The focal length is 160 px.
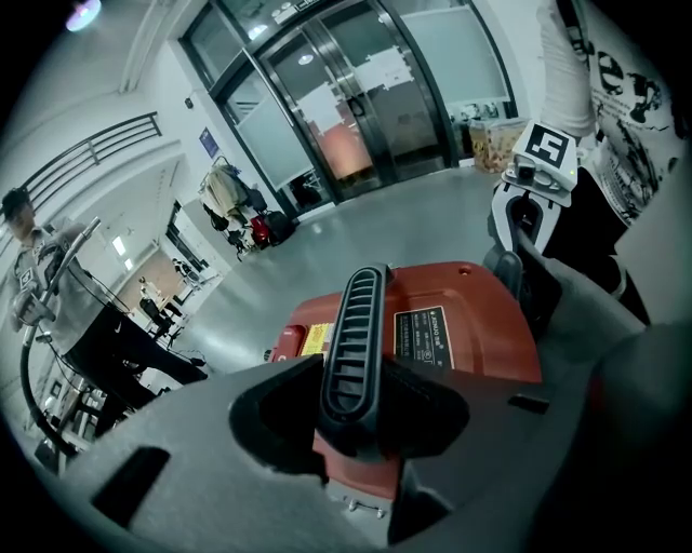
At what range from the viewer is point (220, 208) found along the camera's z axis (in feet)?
6.438

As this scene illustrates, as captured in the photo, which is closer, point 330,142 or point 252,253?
point 330,142

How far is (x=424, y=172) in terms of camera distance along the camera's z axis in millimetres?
1757

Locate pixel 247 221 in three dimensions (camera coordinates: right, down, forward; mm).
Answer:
(-1754, -944, 2564)

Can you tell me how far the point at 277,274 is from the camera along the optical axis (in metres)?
1.529

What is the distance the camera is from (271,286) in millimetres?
1396

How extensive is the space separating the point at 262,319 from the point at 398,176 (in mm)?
2236

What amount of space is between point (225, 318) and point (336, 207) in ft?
6.642

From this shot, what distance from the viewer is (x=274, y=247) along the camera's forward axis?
2340 millimetres

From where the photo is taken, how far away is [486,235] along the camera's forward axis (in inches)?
27.65

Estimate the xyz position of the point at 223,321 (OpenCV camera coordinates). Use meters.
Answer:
(-1.234, 0.470, 1.384)

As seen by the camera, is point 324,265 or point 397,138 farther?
point 397,138

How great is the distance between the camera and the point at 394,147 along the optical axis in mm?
1653

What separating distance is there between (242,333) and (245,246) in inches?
80.34

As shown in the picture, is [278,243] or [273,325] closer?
[273,325]

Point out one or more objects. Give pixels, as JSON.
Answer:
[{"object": "black ribbed carry handle", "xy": [357, 324]}]

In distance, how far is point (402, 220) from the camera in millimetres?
1197

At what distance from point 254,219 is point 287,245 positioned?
2.569ft
